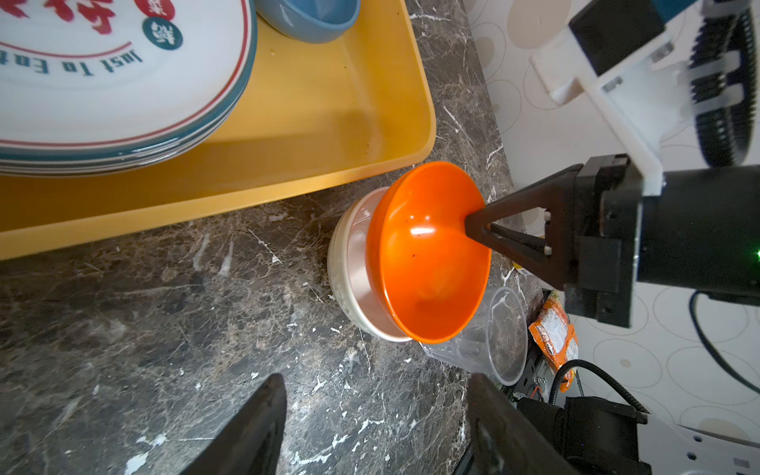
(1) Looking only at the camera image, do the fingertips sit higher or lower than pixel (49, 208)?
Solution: In the camera image, the fingertips appear lower than pixel (49, 208).
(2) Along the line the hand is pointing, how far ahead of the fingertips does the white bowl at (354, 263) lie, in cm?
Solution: I'd say 9.0 centimeters.
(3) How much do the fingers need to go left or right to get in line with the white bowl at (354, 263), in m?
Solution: For the white bowl at (354, 263): 0.013 meters left.
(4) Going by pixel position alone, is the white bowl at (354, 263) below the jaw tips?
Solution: No.
